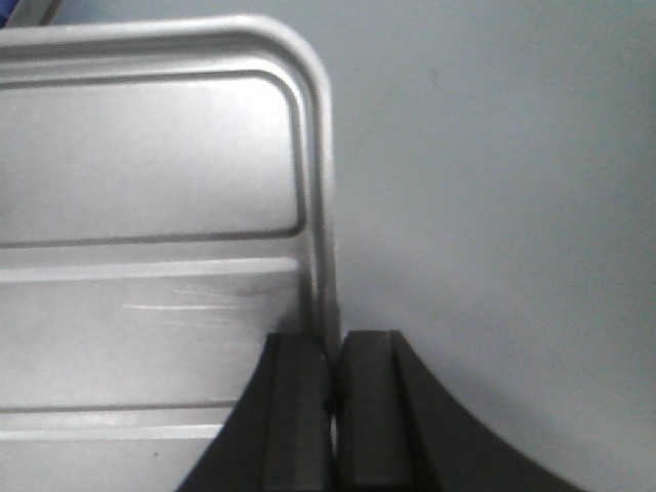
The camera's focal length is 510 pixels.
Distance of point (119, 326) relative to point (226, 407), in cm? ~3.4 cm
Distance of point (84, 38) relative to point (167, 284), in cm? ~5.7 cm
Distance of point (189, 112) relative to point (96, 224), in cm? ~3.4 cm
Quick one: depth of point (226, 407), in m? ~0.129 m
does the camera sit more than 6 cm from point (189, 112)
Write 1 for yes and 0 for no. 1
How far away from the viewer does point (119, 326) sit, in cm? ~12.7 cm
